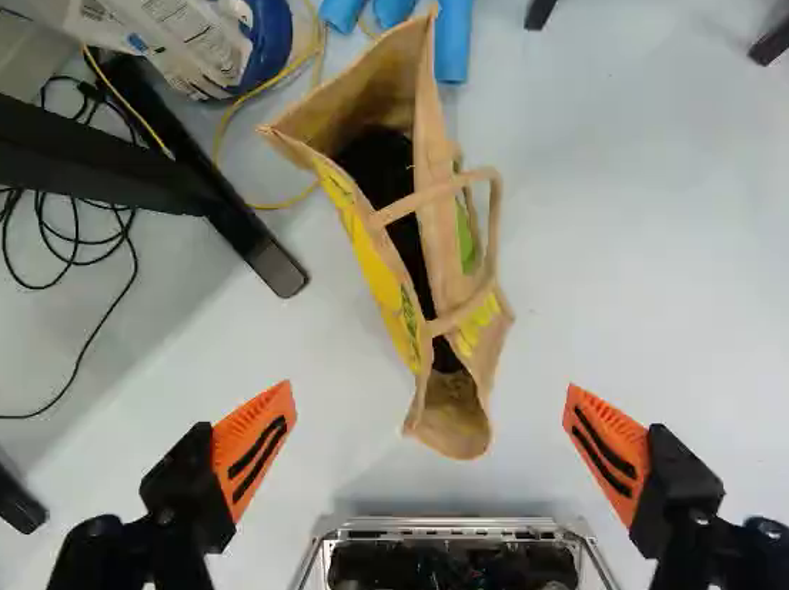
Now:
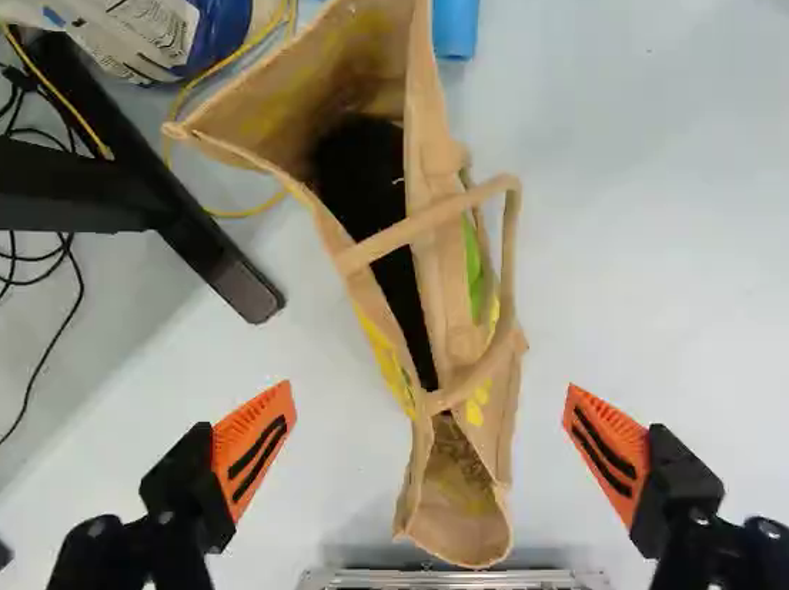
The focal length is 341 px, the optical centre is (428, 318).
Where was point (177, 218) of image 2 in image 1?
[224, 207]
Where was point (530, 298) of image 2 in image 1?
[515, 278]
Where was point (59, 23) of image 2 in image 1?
[141, 49]
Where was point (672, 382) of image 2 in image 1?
[638, 351]
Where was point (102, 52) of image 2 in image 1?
[172, 73]
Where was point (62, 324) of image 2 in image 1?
[116, 299]
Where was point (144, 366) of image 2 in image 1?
[186, 336]
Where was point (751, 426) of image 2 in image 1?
[709, 392]
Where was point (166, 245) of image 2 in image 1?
[213, 229]
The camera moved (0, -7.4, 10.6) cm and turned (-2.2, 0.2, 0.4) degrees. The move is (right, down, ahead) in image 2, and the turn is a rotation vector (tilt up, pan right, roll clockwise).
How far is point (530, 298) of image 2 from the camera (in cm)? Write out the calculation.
Same point in image 1: (515, 278)
Lens distortion: small
With the camera's turn undone = (515, 278) rotated by (2.2, -0.2, -0.4) degrees = (514, 264)
Parallax in y = 264 - 298 = -34 px
Pixels from centre = 264 - 318 = -54 px
Depth = (focal length · move down - pixels from centre · move ahead) / parallax = (341 · (-7.4) - (-54) · 10.6) / (-34) = (-2523.4 - (-572.4)) / (-34) = -1951 / (-34) = 57.4 cm
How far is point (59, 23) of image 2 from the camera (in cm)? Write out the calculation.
Same point in image 1: (141, 49)
Lens distortion: too large to triangulate
Depth ≈ 35.6 cm
